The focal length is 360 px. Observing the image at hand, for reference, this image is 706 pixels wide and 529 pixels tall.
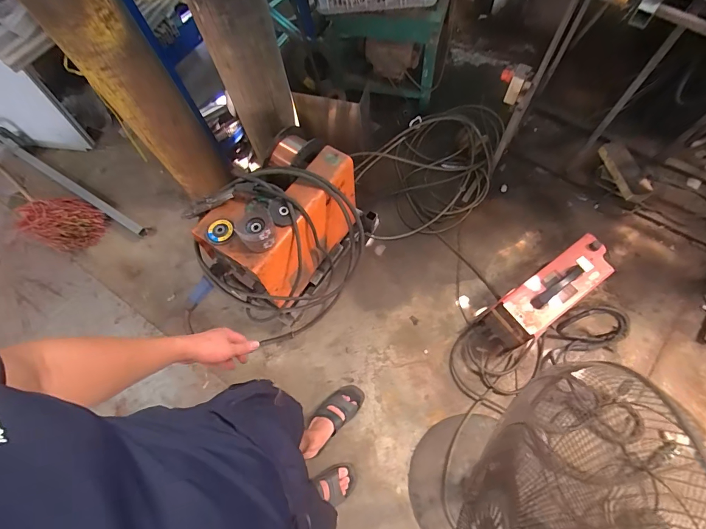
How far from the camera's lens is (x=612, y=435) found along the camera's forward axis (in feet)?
3.998

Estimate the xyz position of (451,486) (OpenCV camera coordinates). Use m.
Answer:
(0.325, 0.729, 1.191)

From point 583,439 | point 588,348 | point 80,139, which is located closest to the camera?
point 583,439

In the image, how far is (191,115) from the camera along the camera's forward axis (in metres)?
1.471

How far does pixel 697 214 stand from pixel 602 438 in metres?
1.148

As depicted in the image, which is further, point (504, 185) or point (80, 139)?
point (80, 139)

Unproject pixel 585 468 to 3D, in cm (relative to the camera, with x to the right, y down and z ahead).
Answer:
(77.5, 68.0, 120.6)

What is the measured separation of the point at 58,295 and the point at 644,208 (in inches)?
108.86

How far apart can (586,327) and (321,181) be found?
115.9 centimetres

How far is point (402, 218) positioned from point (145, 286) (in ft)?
4.020

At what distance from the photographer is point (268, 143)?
1527mm

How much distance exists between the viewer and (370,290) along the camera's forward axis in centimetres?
148.3

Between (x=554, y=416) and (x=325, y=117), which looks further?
(x=325, y=117)

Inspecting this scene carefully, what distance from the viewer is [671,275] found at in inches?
59.39

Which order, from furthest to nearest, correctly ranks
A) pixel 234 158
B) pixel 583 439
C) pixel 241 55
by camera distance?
pixel 234 158 → pixel 583 439 → pixel 241 55

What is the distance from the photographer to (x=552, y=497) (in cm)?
121.0

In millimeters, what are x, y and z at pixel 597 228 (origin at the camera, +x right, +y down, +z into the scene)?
(1075, -156, 1591)

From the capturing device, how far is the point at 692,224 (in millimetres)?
1600

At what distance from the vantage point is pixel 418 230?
1.598 meters

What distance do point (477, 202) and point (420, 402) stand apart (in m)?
0.904

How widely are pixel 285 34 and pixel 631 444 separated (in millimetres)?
2529

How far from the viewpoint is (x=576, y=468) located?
3.987 feet

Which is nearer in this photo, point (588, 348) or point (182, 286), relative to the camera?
point (588, 348)
